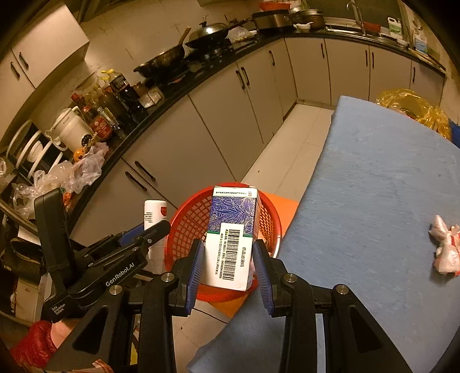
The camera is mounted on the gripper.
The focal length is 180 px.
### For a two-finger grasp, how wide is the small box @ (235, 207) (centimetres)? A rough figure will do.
about 3 cm

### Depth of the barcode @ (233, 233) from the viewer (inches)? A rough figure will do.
about 5 in

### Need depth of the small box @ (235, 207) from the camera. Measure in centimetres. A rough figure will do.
about 12 cm

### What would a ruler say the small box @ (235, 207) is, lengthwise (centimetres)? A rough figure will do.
about 7 cm

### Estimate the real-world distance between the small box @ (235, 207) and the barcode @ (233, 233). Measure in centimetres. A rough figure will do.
about 2 cm

